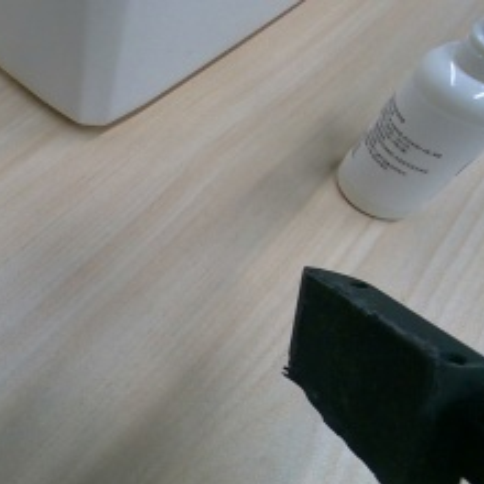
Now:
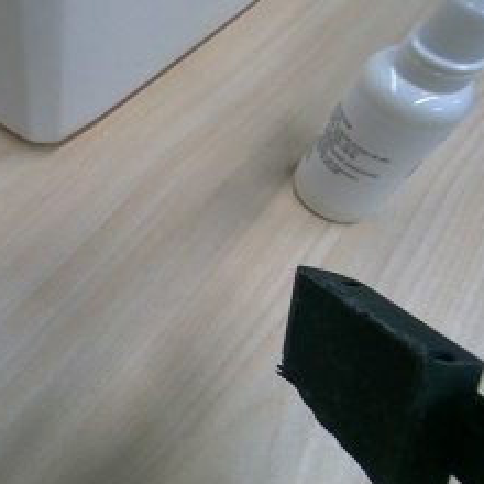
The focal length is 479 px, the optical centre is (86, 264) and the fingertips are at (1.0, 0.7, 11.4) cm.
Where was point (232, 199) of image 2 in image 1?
[275, 190]
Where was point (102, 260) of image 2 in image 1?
[146, 242]
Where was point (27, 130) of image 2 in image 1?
[76, 112]
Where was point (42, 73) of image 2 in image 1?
[101, 53]
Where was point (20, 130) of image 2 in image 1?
[69, 112]
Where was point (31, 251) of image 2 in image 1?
[77, 229]
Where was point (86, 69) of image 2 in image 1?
[142, 52]
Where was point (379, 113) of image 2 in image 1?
[436, 106]
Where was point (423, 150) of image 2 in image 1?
[477, 147]
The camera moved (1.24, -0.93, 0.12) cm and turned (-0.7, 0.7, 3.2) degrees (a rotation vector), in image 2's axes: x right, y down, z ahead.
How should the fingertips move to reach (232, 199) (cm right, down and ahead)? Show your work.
In image 1: (275, 190)
Lens distortion: small
With the camera's turn undone = (275, 190) rotated by (0.7, -0.7, -3.2) degrees = (264, 174)
Disparity in x = 264 - 232 = 32 px
Pixels from centre = 264 - 86 = 178 px
Depth = (focal length * move right - pixels from centre * move ahead) / disparity = (479 * 1.24 - 178 * 0.12) / 32 = (593.96 - 21.36) / 32 = 572.6 / 32 = 17.9 cm
Right of the camera = (x - centre x) * depth / focal length = (232 - 86) * 17.9 / 479 = 5.5 cm
Down from the camera = (y - centre y) * depth / focal length = (199 - 264) * 17.9 / 479 = -2.4 cm
From the fingertips = (right, down, depth) - fingertips = (5.5, -2.4, 17.9) - (1.0, 0.7, 11.4) = (4.5, -3.1, 6.5) cm
Between the fingers? no
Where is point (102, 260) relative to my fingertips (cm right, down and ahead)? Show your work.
In image 1: (146, 242)
Lens distortion: small
With the camera's turn undone = (146, 242) rotated by (0.7, -0.7, -3.2) degrees = (139, 233)
Disparity in x = 139 - 102 = 37 px
Pixels from centre = 139 - 86 = 53 px
Depth = (focal length * move right - pixels from centre * move ahead) / disparity = (479 * 1.24 - 53 * 0.12) / 37 = (593.96 - 6.36) / 37 = 587.6 / 37 = 15.9 cm
Right of the camera = (x - centre x) * depth / focal length = (102 - 86) * 15.9 / 479 = 0.5 cm
Down from the camera = (y - centre y) * depth / focal length = (260 - 264) * 15.9 / 479 = -0.1 cm
From the fingertips = (right, down, depth) - fingertips = (0.5, -0.1, 15.9) - (1.0, 0.7, 11.4) = (-0.5, -0.8, 4.5) cm
Between the fingers? no
